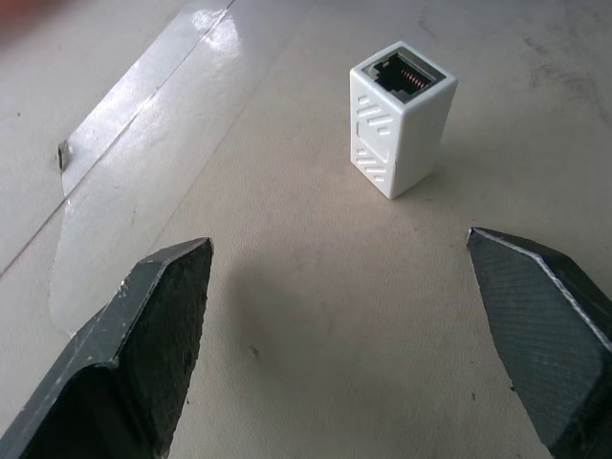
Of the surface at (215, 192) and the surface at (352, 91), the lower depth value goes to the surface at (352, 91).
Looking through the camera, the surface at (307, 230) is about 0.11 meters away.
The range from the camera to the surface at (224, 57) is 0.16 meters.
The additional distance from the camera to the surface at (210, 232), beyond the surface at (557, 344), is 0.05 meters.
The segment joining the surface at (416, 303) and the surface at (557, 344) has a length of 0.04 meters.
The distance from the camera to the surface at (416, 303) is 0.10 meters.
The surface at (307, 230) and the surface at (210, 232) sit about 0.03 meters from each other.
